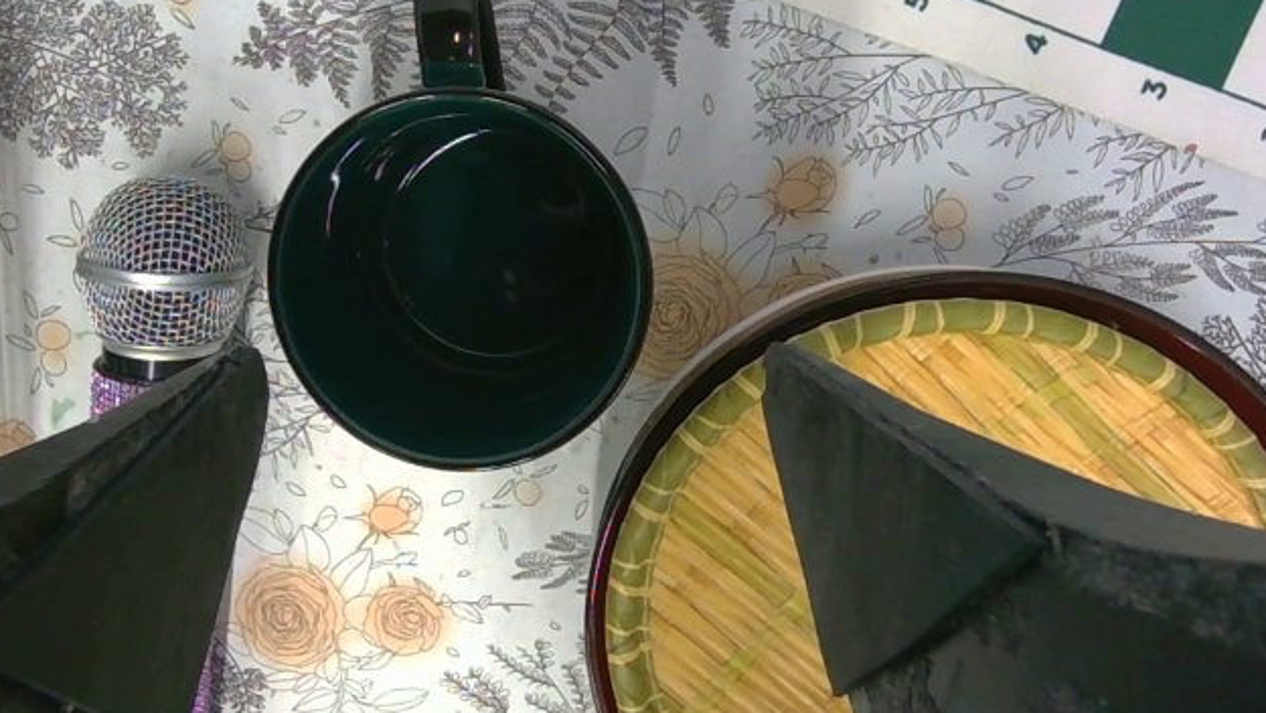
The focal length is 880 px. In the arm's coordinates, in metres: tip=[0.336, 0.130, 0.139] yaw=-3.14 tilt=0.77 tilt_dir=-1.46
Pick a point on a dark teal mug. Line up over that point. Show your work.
Dark teal mug: pixel (456, 244)
Where the gripper would land: (558, 273)
Error right in the image ≈ -0.032 m
Error up in the image ≈ 0.009 m
Image right, in the arm's axes = (cos(yaw), sin(yaw)) = (cos(-3.14), sin(-3.14)) = (-1.000, -0.002)
Image up, in the arm's axes = (-sin(yaw), cos(yaw)) = (0.002, -1.000)
Move = error right × image right + error up × image up = -0.032 × (-1.000, -0.002) + 0.009 × (0.002, -1.000) = (0.032, -0.009) m
Target = tip + move = (0.336, 0.130) + (0.032, -0.009) = (0.368, 0.121) m
Distance to move = √(0.032² + (-0.009)²) = 0.033 m
Lined up to begin with (within 0.02 m)? 0.033 ≥ 0.02, so no
